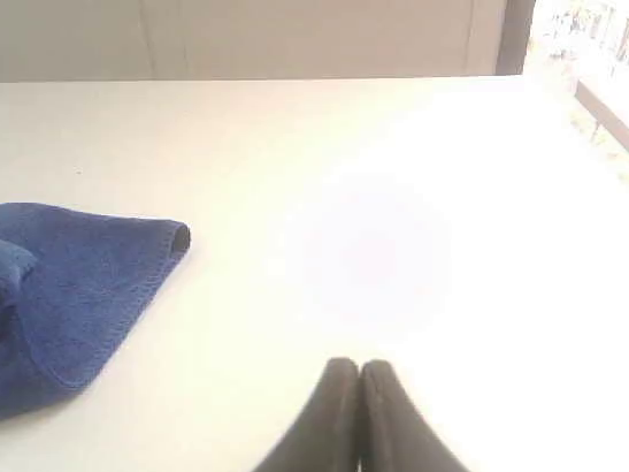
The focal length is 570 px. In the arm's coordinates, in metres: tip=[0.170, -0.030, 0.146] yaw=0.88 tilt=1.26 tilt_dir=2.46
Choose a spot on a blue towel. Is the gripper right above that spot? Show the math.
Blue towel: at (71, 299)
Spot straight below the gripper: below the image
Gap right in the image ≈ -0.176 m
Gap up in the image ≈ 0.184 m
Image right, in the arm's axes = (cos(yaw), sin(yaw)) = (cos(0.88), sin(0.88)) = (0.637, 0.771)
Image up, in the arm's axes = (-sin(yaw), cos(yaw)) = (-0.771, 0.637)
Move = gap right × image right + gap up × image up = -0.176 × (0.637, 0.771) + 0.184 × (-0.771, 0.637) = (-0.254, -0.018) m
Goal = tip + move = (0.170, -0.030) + (-0.254, -0.018) = (-0.084, -0.048) m
Distance to move = √((-0.254)² + (-0.018)²) = 0.255 m
Lined up (within 0.02 m)? 0.255 ≥ 0.02, so no
